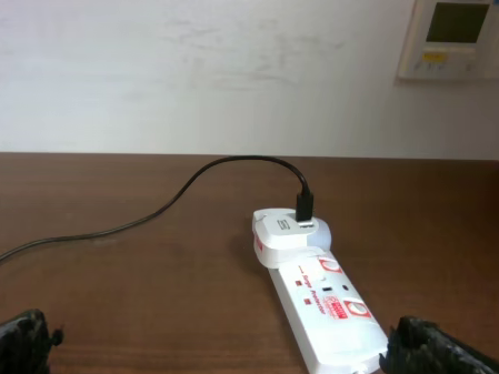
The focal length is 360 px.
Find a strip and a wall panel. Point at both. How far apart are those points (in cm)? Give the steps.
Strip: at (326, 311), depth: about 29.3 cm
Wall panel: at (459, 37), depth: about 54.7 cm
Gap in the image plane: about 43.8 cm
Depth gap = 54.7 - 29.3 = 25.4 cm
Straight-line distance = sqrt(gap in the image plane^2 + depth gap^2) = sqrt(43.8^2 + 25.4^2) = 50.6 cm
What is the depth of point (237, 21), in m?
0.527
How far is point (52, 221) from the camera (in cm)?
43.4
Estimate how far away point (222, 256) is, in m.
0.388
